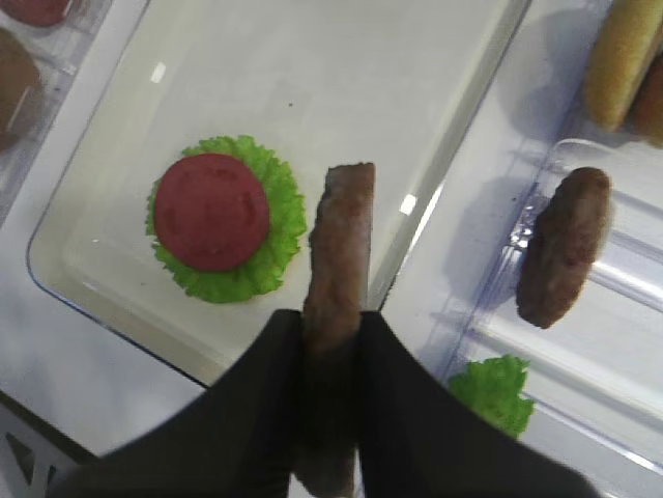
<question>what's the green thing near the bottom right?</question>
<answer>it looks like a piece of lettuce, probably a toy one.</answer>
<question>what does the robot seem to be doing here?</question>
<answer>it seems to be putting together a burger or sandwich from toy-looking food pieces on a tray.</answer>
<question>Estimate depth: the spot at pixel (604, 311). A rough figure will do.</question>
<answer>32 centimetres</answer>
<question>Is the meat patties at (338, 271) or is the spot at pixel (138, 197) the farther one from the camera?</question>
<answer>the spot at pixel (138, 197)</answer>
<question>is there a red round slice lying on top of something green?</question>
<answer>yes, there is</answer>
